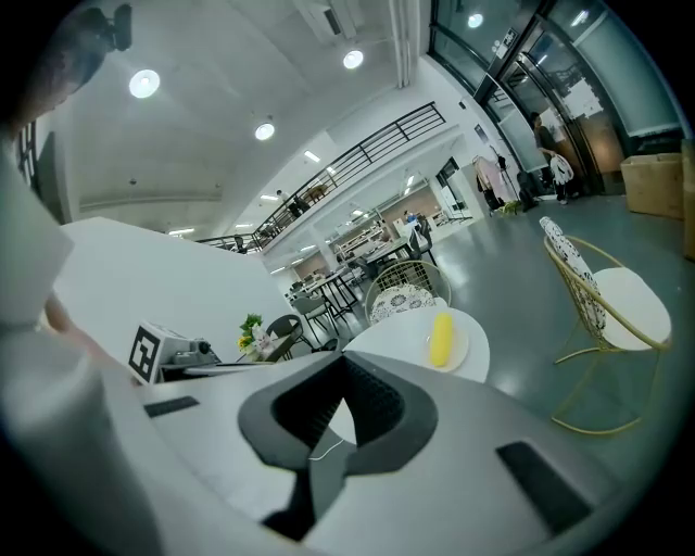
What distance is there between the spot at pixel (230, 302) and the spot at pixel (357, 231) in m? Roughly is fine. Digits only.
4.0

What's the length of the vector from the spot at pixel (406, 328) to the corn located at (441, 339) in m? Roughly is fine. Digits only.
0.2

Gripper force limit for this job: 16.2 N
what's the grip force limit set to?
The gripper force limit is 16.2 N.

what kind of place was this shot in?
It's a large indoor open-plan space with a railed upper level and a grey floor.

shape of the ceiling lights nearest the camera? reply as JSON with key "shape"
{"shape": "round"}

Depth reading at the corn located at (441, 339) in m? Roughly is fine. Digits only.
0.3

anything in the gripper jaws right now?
Nothing, they're empty

